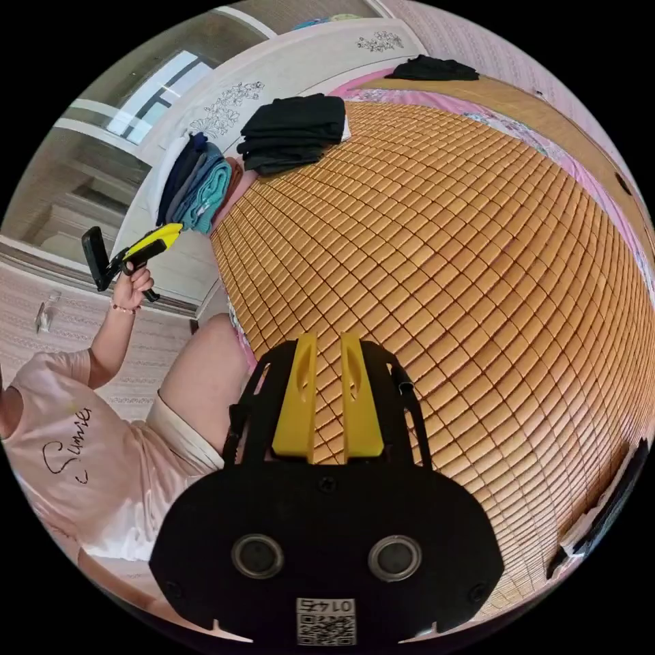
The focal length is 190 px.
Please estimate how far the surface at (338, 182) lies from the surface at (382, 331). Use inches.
11.8 in

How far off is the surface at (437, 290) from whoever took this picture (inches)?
8.2 in

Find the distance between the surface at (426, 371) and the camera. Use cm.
19.9 cm

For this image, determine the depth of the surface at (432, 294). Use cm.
21.1 cm

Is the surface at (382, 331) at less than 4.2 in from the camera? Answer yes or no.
no

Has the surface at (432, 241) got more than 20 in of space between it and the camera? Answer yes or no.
no

